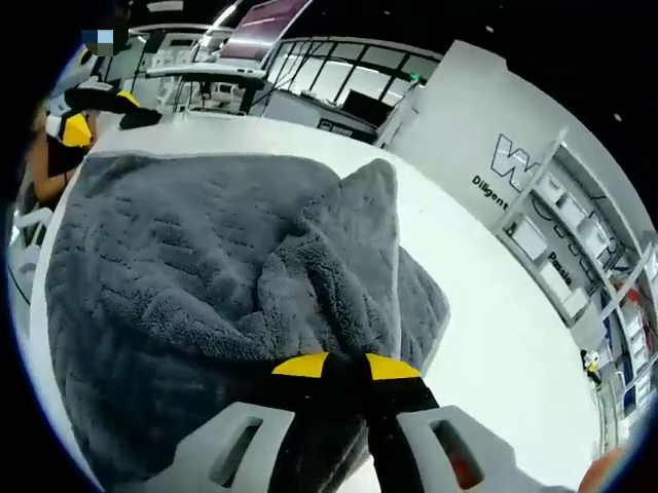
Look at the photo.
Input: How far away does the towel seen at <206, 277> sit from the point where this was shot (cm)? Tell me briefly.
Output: Somewhere near 10.8 cm.
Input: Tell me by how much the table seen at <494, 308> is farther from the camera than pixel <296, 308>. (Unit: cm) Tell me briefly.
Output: Approximately 16.3 cm.
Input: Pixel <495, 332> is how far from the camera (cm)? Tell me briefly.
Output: Looks like 22.7 cm.
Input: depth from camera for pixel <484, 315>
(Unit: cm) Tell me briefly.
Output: 24.6 cm from the camera.
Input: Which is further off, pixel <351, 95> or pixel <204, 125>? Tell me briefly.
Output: pixel <351, 95>
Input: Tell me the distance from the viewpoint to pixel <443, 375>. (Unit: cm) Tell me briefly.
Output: About 14.6 cm from the camera.
